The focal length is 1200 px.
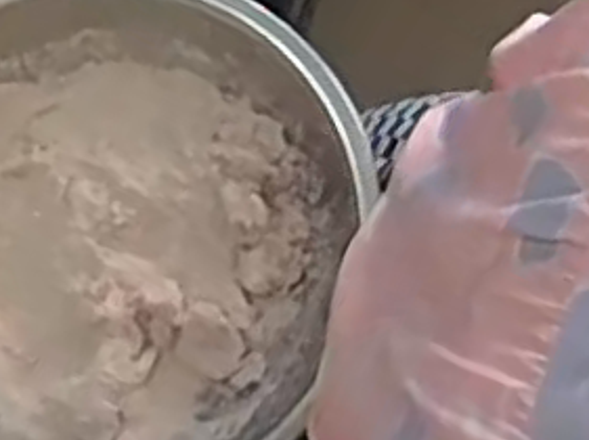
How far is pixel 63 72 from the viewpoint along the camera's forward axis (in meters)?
0.689

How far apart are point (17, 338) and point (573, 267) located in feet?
1.243

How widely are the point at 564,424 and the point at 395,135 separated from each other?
54.6 cm

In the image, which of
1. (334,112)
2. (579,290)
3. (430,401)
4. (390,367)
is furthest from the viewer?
(334,112)

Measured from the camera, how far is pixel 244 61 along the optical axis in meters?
0.669

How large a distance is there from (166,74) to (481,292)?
315 millimetres

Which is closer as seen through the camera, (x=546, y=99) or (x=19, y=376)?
(x=546, y=99)

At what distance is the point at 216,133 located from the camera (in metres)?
0.677

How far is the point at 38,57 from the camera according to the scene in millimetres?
681

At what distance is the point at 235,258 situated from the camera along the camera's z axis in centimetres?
66.5

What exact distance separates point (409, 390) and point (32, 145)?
319mm

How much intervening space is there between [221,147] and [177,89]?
5.4 centimetres

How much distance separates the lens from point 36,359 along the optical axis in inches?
26.44

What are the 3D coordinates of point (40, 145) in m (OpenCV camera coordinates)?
(-0.143, -0.042, 0.673)

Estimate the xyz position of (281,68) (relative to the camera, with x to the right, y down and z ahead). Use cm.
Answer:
(-0.7, -8.3, 64.9)

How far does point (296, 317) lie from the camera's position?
0.663 metres

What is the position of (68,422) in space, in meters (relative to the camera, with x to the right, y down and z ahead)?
(-0.121, 0.107, 0.646)

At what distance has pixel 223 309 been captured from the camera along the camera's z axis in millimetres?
656

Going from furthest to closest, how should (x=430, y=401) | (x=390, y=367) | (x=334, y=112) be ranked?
(x=334, y=112), (x=390, y=367), (x=430, y=401)

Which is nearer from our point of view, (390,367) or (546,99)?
(546,99)

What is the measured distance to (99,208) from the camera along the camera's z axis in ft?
2.180

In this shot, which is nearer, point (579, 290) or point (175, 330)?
point (579, 290)
